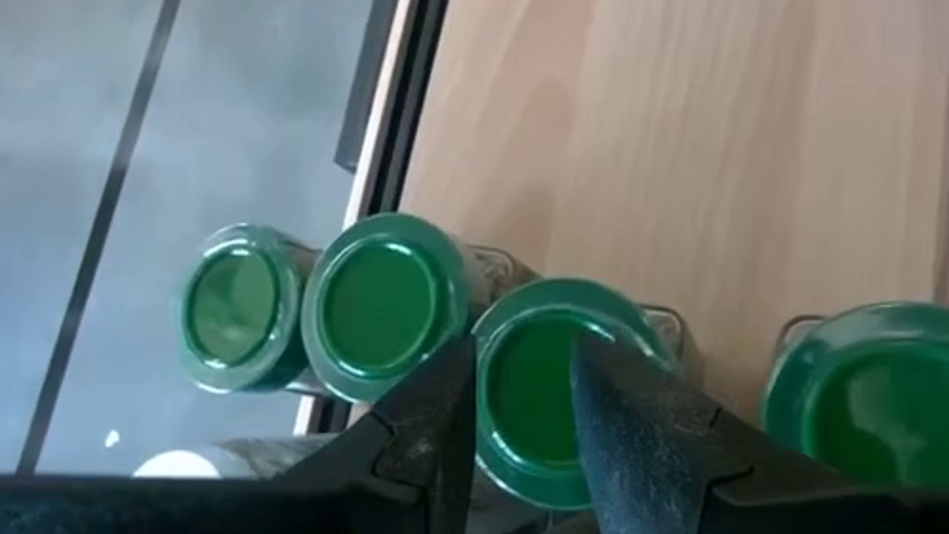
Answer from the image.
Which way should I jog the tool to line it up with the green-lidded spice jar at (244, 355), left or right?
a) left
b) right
a
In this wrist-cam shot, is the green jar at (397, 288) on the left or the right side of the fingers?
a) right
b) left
b
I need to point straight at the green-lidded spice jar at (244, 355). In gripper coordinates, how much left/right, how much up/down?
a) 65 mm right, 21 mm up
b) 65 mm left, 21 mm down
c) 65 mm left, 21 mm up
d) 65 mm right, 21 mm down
b
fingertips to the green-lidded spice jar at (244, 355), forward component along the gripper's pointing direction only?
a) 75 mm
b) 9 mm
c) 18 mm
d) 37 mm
d
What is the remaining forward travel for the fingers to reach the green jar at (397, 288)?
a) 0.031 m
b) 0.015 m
a
